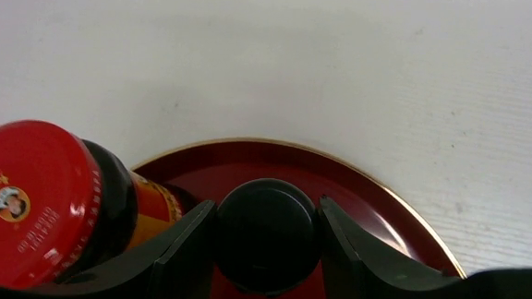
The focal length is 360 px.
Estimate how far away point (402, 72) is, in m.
0.269
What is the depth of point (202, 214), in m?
0.125
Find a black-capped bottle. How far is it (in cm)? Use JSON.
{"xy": [264, 233], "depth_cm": 13.4}
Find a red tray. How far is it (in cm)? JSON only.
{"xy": [380, 199], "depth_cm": 23.0}
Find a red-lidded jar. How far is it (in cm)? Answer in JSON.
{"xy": [38, 199], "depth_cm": 12.7}
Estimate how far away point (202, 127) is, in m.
0.280
